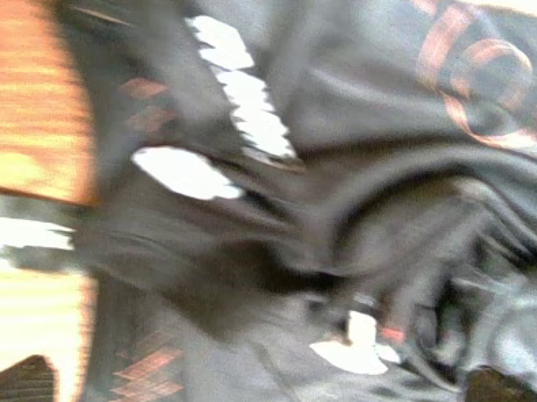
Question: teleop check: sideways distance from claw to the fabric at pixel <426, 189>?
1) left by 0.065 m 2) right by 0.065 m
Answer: 2)

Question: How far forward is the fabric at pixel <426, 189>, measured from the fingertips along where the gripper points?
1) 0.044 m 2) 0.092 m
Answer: 2)

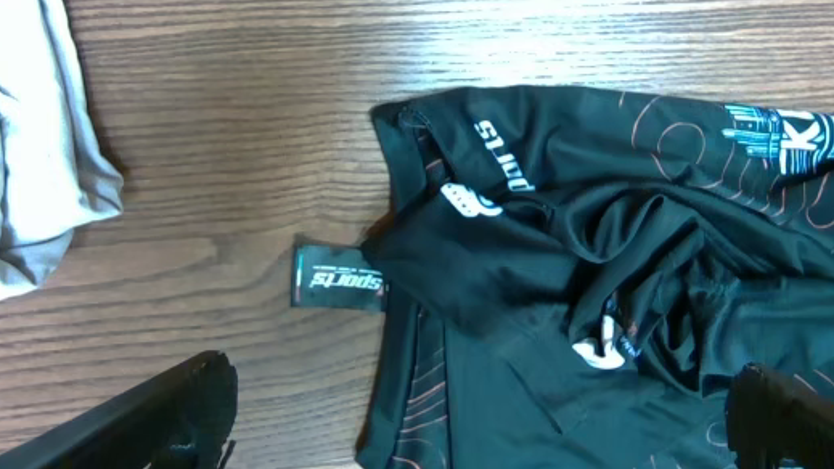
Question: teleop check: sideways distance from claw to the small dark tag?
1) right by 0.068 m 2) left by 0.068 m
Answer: 2)

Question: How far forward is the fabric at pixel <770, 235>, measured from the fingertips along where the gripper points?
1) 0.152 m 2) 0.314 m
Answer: 1)

